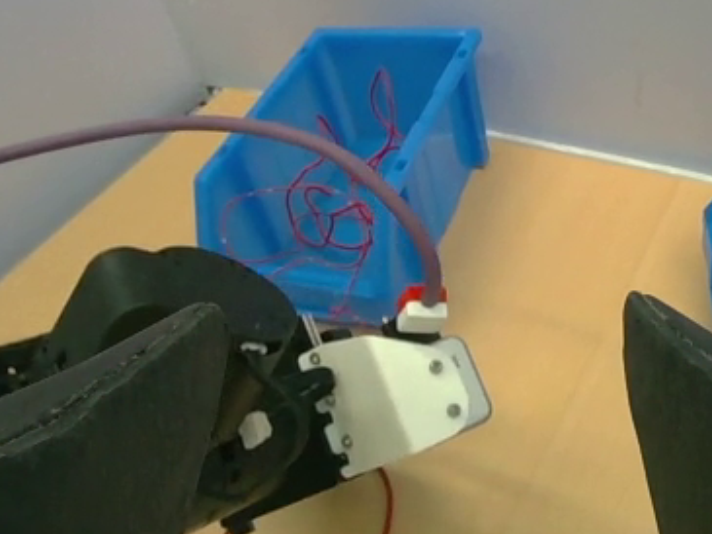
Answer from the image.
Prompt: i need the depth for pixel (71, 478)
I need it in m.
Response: About 0.095 meters

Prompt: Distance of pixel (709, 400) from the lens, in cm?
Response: About 9.7 centimeters

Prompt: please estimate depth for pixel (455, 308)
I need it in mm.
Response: About 551 millimeters

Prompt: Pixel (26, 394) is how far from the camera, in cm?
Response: About 10.5 centimeters

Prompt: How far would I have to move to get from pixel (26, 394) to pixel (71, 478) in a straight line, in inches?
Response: About 0.6 inches

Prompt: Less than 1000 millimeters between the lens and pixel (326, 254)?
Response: Yes

